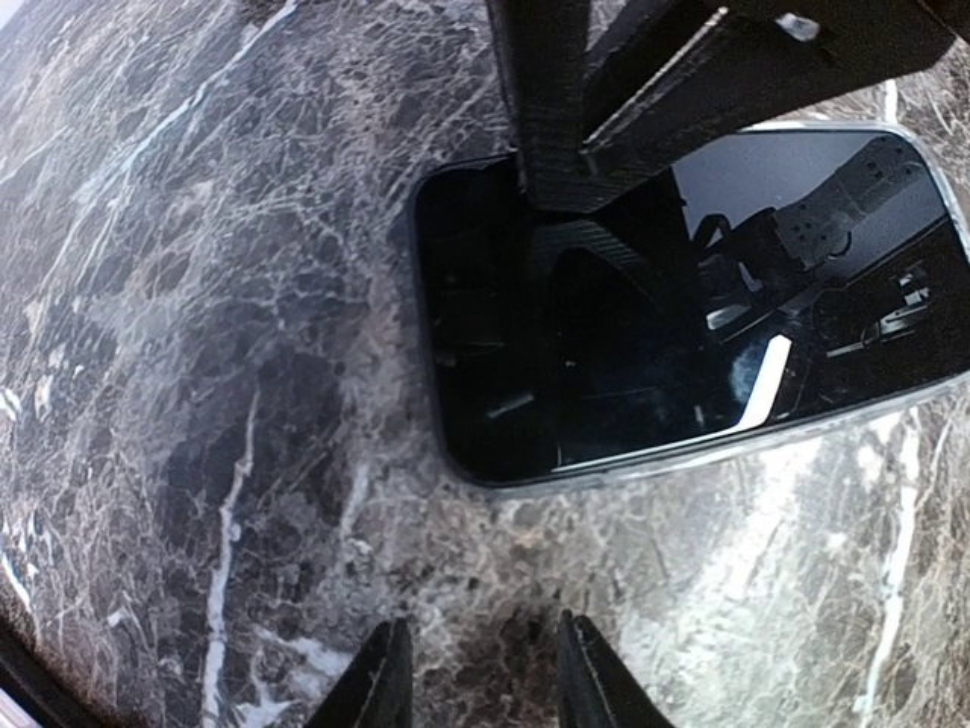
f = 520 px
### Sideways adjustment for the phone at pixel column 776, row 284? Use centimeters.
7 centimeters right

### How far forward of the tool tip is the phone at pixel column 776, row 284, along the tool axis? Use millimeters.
about 40 millimeters

